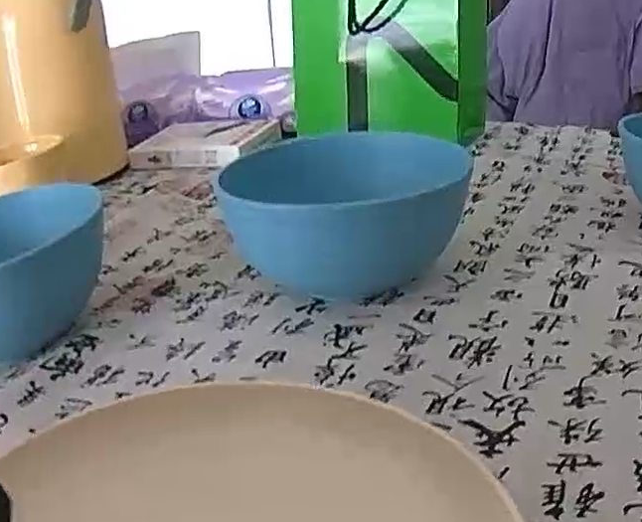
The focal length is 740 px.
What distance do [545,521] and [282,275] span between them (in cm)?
20.3

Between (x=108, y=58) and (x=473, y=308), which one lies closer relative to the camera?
(x=473, y=308)

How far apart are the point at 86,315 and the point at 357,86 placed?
0.376 m

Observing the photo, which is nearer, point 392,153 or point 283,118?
point 392,153

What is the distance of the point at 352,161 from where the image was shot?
0.493m

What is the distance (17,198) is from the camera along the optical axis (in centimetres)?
47.8

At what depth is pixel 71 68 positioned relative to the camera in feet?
2.211

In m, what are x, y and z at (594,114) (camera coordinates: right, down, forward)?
(0.458, -0.269, 1.212)

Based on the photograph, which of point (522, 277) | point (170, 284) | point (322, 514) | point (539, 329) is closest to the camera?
point (322, 514)

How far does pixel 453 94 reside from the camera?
0.677m

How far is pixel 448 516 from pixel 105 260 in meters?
0.390

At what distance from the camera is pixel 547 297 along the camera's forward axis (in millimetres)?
406

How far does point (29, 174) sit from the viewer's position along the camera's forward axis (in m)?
0.561

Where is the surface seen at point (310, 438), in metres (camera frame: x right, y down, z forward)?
(-0.004, 0.059, 0.243)

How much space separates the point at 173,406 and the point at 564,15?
1.178m

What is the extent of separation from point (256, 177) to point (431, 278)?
0.422 feet

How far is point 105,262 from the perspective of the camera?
1.730 feet

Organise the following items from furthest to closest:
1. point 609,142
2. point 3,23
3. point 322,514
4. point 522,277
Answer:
point 609,142, point 3,23, point 522,277, point 322,514

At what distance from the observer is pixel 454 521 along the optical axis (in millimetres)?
201

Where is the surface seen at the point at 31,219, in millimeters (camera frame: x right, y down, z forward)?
(-197, -36, 477)

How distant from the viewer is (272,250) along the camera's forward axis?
39.0 cm

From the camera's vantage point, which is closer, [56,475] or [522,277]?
[56,475]
